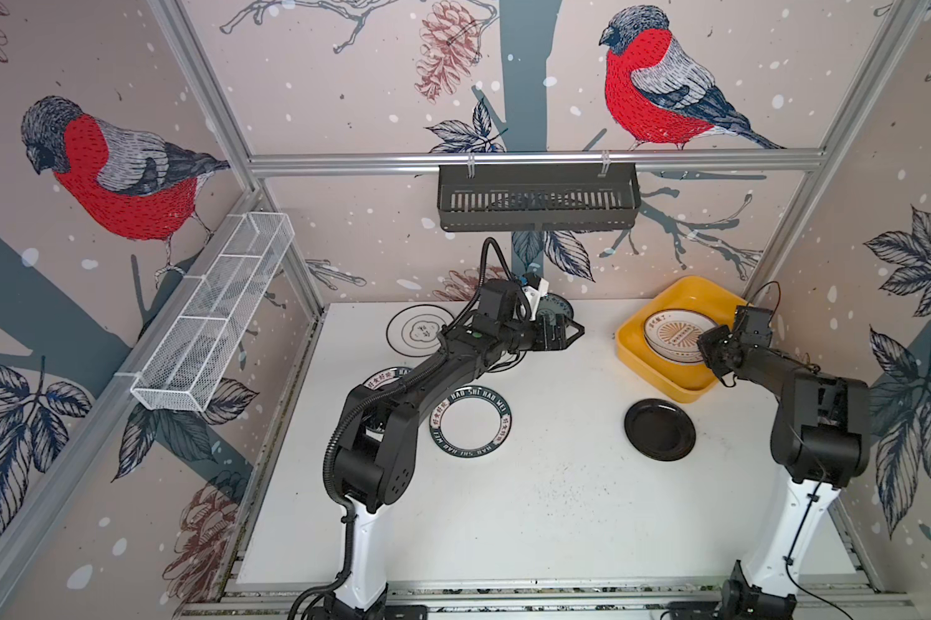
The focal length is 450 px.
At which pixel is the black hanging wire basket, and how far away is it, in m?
(505, 198), 1.078 m
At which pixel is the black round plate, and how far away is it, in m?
(656, 427), 0.968 m
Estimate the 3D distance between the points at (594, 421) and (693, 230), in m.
0.534
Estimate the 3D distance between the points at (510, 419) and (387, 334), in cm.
39.7
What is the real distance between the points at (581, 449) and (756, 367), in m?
0.379
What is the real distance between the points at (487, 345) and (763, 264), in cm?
83.3
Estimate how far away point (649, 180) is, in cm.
100.3
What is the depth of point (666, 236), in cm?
112.1
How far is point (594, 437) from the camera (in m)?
0.973
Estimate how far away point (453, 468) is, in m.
0.929
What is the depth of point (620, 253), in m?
1.157
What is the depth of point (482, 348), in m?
0.700
